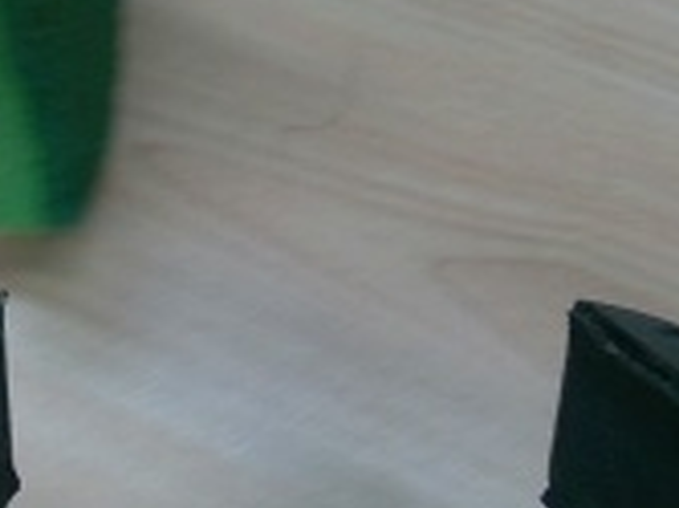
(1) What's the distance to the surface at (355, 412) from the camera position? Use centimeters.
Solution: 15.3 centimeters
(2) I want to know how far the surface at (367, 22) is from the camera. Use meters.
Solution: 0.185 meters
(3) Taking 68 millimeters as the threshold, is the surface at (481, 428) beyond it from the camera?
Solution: Yes
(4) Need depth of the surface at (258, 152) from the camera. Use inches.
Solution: 6.7 inches
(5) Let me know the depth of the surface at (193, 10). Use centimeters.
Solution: 18.1 centimeters
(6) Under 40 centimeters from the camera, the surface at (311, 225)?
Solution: Yes
